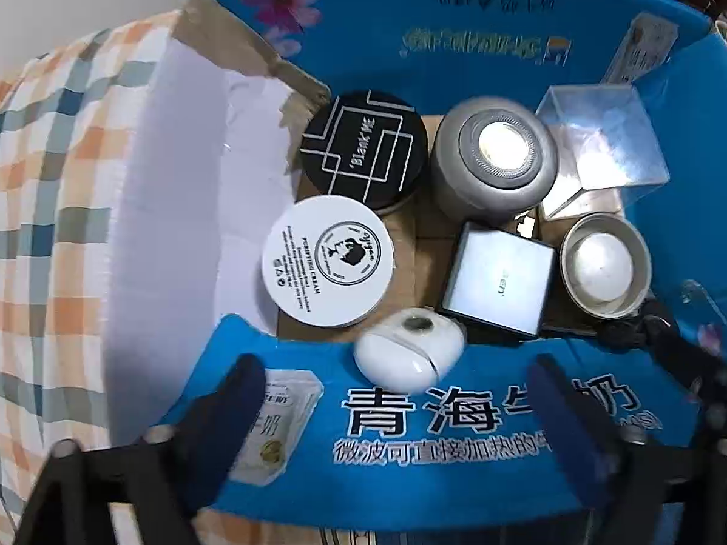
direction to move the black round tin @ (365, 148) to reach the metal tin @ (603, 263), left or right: right
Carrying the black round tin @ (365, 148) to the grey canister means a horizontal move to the right in the frame.
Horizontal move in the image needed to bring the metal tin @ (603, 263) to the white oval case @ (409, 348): left.
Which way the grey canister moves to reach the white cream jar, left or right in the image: left.
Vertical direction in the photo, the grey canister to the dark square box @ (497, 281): down.
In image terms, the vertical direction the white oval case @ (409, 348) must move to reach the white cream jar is up.
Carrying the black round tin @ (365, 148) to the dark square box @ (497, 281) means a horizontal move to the right in the frame.
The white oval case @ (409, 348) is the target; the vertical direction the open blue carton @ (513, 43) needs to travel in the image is down.
